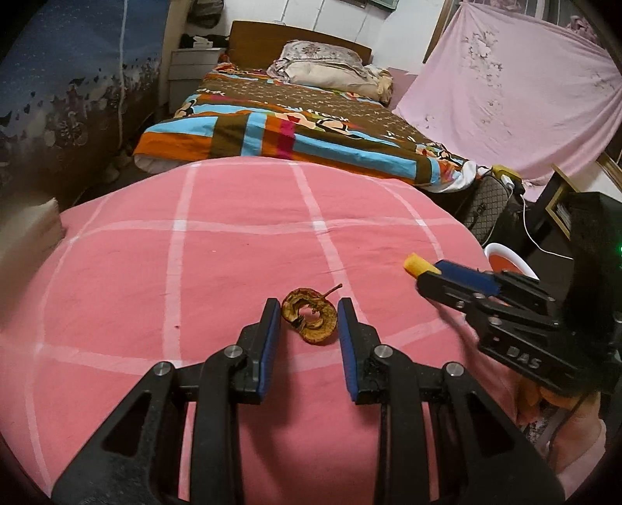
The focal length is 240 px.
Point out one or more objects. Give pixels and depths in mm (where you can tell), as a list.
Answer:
- pink checked cloth (218,264): 141 mm
- handbag (490,202): 714 mm
- striped blanket (311,132): 556 mm
- pink hanging sheet (517,93)
- stem (332,290): 147 mm

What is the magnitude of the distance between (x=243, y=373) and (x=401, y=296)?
0.120 meters

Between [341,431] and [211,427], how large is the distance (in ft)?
0.243

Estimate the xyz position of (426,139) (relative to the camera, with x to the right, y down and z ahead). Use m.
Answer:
(0.686, -0.623, 1.153)

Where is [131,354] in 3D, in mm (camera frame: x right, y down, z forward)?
(-89, 54, 87)

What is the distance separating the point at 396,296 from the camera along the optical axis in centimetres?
15.1

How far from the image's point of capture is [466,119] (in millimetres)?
1050

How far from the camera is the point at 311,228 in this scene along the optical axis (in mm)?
183

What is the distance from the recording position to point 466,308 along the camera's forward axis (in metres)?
0.118

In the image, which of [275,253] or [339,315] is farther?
[275,253]

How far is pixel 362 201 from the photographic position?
220mm

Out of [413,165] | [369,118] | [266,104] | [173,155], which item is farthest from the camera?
[369,118]

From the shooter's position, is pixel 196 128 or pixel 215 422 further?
pixel 196 128

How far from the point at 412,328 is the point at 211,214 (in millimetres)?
162

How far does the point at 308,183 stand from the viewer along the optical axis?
0.731 ft

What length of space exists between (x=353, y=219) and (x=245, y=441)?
175 millimetres

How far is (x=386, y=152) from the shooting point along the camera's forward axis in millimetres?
638

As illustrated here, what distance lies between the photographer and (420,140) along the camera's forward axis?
108.2 cm
